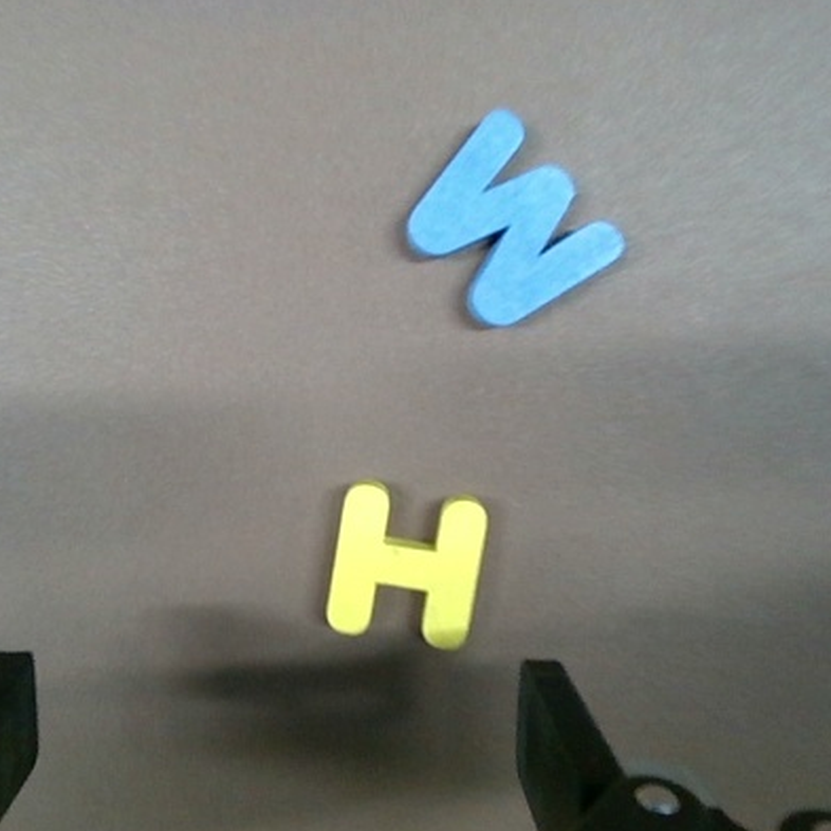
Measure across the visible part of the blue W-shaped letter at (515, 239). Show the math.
Physical size ~ 3.4 cm
Endpoints: (449, 166), (564, 293)
Apparent size = sqrt((564 - 449)**2 + (293 - 166)**2) = 171 px
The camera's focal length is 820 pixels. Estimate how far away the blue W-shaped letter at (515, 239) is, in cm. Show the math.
Depth = focal length * physical size / apparent size = 820 * 3.4 / 171 = 16.3 cm
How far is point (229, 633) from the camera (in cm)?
18.0
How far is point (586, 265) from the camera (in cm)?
16.3
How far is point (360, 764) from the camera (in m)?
0.181
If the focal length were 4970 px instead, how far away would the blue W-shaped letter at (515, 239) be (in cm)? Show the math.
Depth = focal length * physical size / apparent size = 4970 * 3.4 / 171 = 98.8 cm
